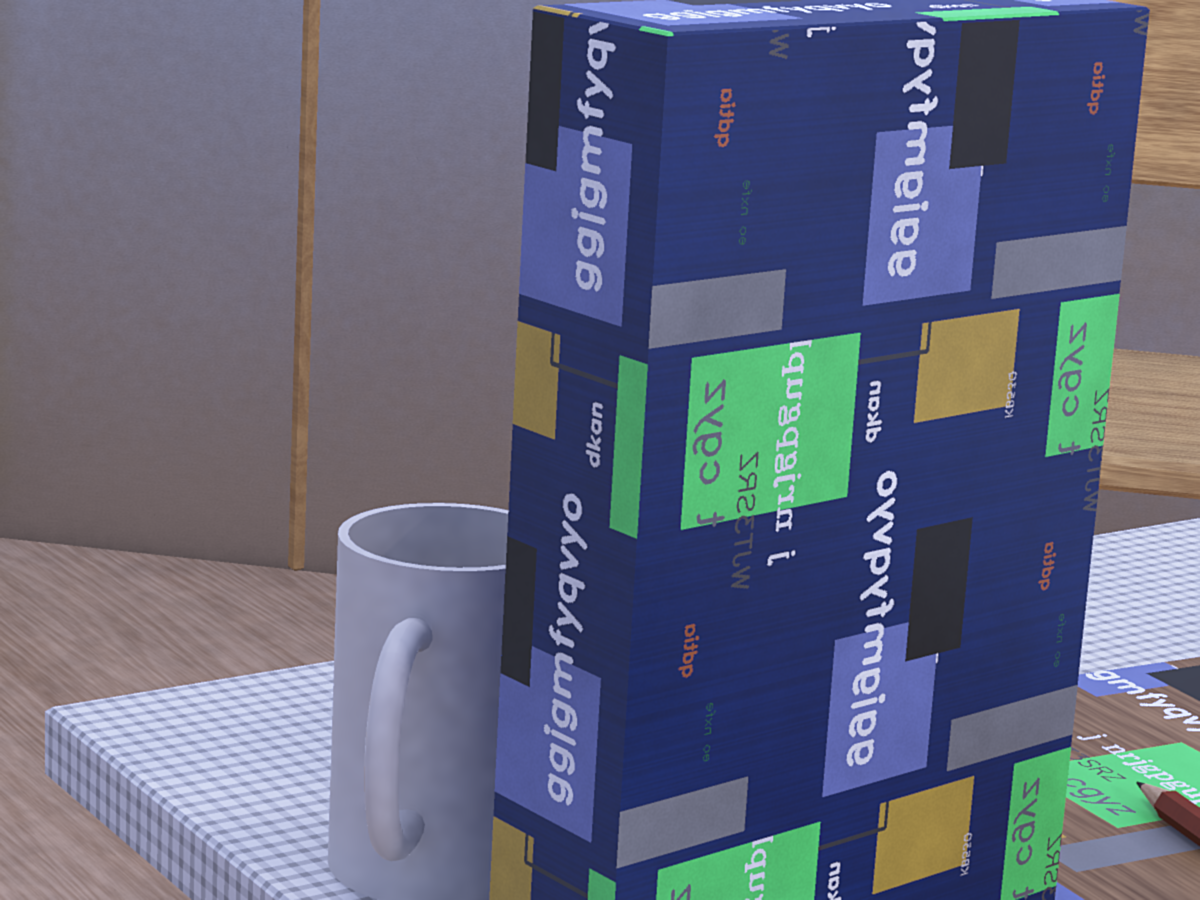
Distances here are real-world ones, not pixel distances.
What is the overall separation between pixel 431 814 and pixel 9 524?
2.725 meters

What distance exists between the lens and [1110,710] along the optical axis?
3.488ft

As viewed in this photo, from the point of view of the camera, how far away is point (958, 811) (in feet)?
2.788

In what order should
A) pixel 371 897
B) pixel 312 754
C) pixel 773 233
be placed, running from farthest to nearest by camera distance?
pixel 312 754, pixel 371 897, pixel 773 233

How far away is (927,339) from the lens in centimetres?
79.0

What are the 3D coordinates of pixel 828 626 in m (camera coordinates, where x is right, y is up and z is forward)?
(0.063, -0.049, 0.792)

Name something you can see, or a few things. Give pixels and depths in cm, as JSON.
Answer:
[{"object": "mug", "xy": [416, 700], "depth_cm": 85.3}]

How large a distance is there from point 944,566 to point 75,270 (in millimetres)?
2695

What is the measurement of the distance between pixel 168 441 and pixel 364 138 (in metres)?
0.450

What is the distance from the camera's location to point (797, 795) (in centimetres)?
80.1

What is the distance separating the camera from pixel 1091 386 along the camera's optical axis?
0.842 metres

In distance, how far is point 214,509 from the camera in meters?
3.450

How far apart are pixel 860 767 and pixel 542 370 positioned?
15.5 centimetres

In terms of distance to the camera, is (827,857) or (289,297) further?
(289,297)

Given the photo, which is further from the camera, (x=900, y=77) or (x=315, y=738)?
(x=315, y=738)

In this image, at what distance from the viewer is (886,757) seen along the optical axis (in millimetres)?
822

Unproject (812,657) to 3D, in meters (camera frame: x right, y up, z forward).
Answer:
(0.059, -0.057, 0.791)

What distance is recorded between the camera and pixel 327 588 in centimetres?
339.2
